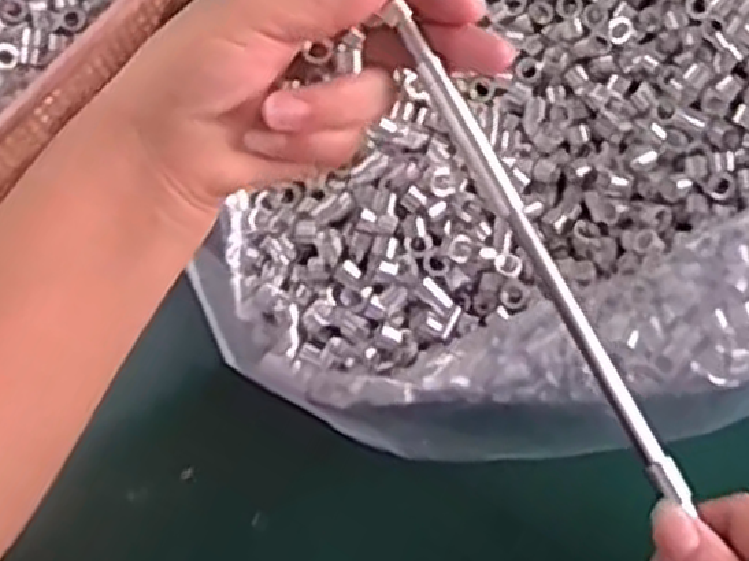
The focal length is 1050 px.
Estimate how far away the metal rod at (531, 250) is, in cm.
39.5
